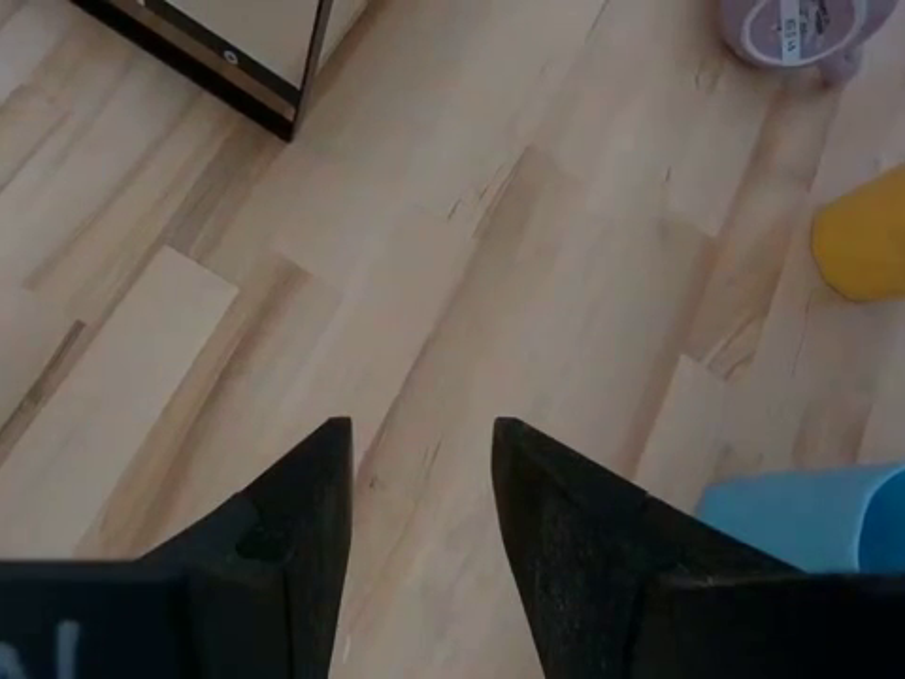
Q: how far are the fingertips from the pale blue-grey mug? 235 mm
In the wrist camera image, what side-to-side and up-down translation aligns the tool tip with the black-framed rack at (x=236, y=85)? 78 mm left and 73 mm up
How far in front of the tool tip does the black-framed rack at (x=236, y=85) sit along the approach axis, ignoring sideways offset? 218 mm
